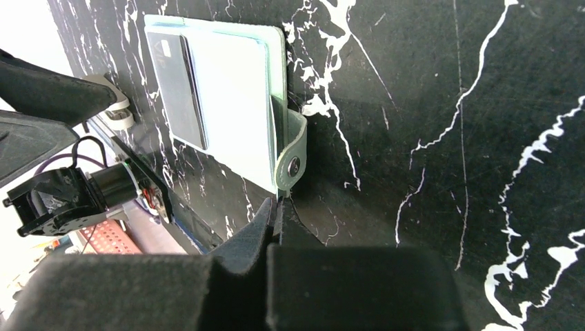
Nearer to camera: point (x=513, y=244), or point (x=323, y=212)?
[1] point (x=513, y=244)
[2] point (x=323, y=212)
1

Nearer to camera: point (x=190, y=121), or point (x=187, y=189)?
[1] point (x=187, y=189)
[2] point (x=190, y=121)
2

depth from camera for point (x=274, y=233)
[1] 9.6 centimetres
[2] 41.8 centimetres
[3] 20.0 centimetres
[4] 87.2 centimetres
1

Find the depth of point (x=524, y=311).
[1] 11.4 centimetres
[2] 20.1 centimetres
1

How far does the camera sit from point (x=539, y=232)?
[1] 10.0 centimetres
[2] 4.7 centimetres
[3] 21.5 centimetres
1

